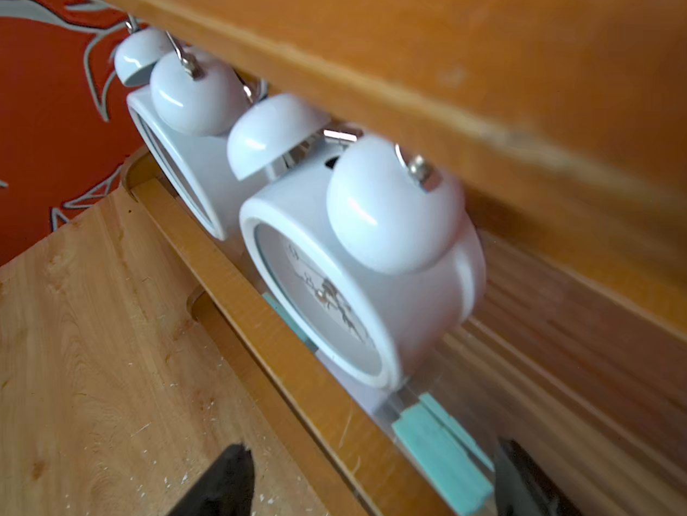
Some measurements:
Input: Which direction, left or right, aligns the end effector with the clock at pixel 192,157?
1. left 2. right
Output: 1
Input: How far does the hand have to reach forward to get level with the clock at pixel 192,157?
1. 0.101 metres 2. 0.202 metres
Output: 1
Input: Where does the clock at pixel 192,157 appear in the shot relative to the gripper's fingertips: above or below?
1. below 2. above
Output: 2
